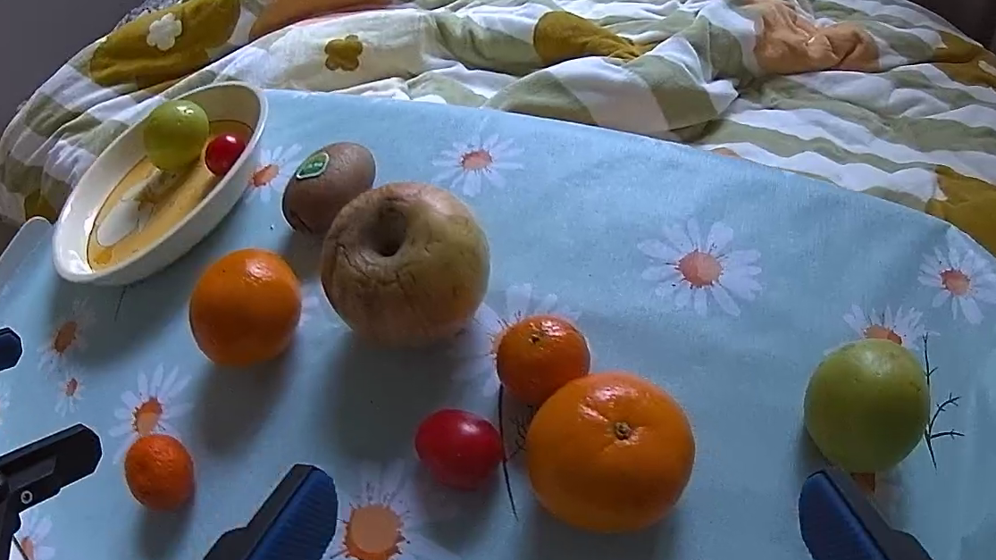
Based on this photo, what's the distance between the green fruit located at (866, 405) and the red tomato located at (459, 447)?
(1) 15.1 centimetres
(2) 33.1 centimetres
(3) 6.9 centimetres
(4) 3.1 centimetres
1
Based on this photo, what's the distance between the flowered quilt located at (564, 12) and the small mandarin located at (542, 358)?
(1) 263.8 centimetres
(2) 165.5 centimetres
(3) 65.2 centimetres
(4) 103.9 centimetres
3
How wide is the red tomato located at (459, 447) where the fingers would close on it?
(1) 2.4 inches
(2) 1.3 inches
2
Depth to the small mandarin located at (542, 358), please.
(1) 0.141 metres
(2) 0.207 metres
2
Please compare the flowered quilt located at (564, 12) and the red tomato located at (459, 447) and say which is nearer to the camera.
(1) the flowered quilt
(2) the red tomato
2
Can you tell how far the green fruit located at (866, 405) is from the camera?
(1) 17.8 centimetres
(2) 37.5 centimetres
1
